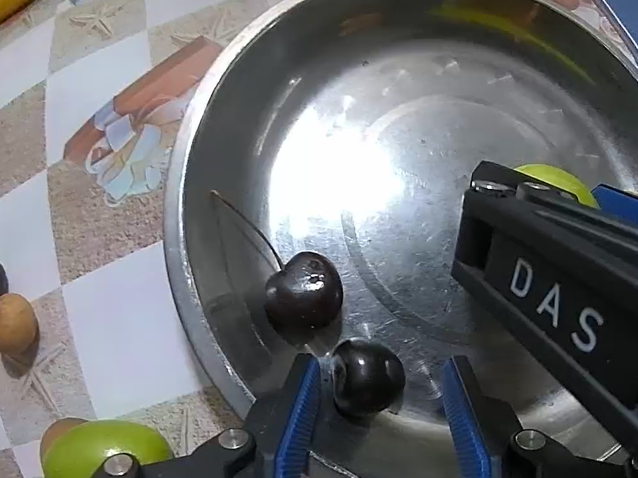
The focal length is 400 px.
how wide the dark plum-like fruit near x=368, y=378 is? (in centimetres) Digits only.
2.4
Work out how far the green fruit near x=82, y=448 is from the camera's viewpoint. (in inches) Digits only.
3.7
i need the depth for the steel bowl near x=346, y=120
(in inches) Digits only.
6.4
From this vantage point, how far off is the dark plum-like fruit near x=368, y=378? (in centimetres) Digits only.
12.3
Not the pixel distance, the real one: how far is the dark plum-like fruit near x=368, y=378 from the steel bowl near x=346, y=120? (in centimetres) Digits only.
10.6
